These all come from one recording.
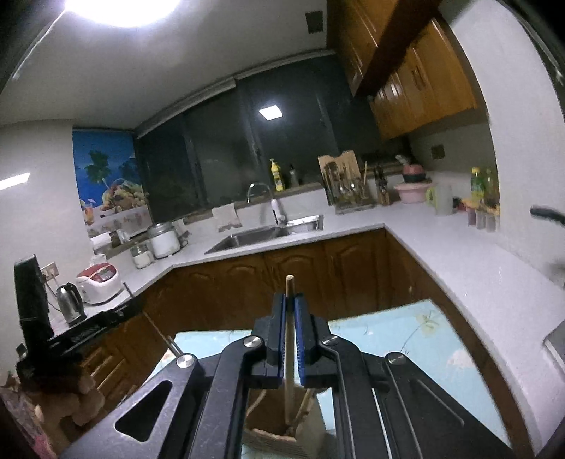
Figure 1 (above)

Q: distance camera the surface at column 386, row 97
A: approx. 1.07 m
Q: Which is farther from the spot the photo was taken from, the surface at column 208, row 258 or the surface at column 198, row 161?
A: the surface at column 198, row 161
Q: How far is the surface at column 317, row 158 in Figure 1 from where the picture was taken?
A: approx. 1.54 m
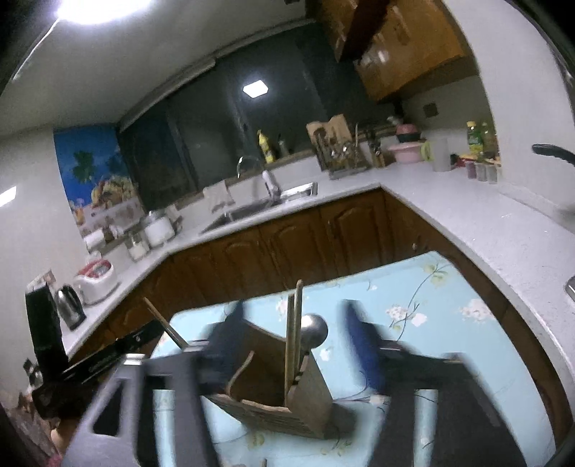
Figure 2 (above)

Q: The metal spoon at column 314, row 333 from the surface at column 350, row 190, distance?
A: approx. 1.00 m
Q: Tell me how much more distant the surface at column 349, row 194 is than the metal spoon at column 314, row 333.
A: approx. 0.90 m
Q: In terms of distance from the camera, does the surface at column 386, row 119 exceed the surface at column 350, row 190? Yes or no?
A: yes
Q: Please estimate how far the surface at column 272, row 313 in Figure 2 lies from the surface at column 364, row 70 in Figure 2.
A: approx. 1.64 m
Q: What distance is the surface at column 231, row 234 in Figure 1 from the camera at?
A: approx. 1.83 m
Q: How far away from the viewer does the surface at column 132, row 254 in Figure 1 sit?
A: approx. 1.53 m
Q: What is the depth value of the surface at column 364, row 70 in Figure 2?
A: approx. 1.14 m
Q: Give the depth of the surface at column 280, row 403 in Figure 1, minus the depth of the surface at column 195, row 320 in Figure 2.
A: -0.33 m
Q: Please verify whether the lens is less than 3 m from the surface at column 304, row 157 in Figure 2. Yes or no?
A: yes
